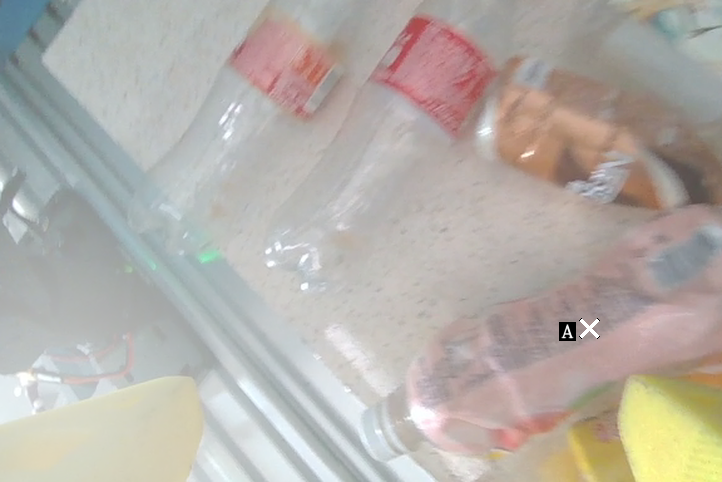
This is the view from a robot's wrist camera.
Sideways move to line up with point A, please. 8.1 cm right
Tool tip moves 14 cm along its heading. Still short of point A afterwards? no
